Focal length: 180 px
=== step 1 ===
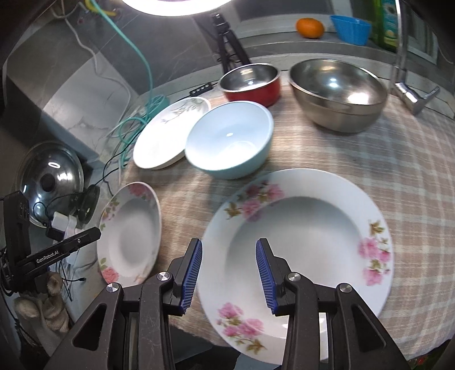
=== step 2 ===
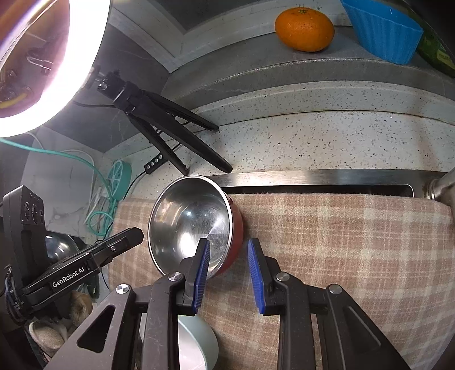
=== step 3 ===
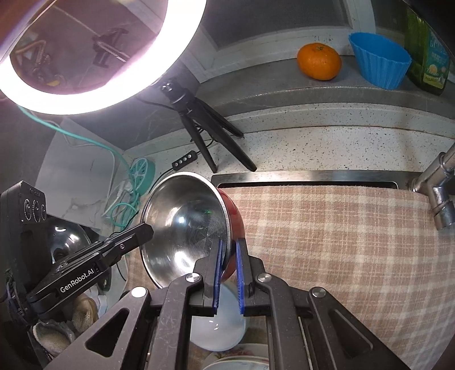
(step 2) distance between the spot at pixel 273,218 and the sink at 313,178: 7 centimetres
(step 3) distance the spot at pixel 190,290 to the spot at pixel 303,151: 29 centimetres
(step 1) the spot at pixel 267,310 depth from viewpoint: 15 centimetres
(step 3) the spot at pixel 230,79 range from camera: 32 centimetres
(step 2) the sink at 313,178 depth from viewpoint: 19 centimetres
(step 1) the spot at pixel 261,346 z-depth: 12 centimetres
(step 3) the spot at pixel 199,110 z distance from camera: 22 centimetres
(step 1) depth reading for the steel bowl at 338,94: 20 centimetres
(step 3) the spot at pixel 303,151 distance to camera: 29 centimetres
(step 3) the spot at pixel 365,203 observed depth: 18 centimetres
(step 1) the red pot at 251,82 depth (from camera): 28 centimetres
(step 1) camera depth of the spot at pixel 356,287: 12 centimetres
